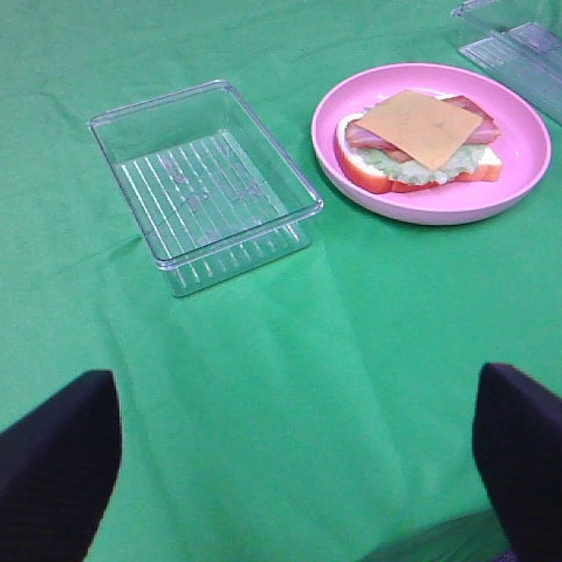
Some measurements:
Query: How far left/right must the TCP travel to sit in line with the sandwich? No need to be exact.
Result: 112 mm right.
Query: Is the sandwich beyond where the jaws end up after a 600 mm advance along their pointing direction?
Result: No.
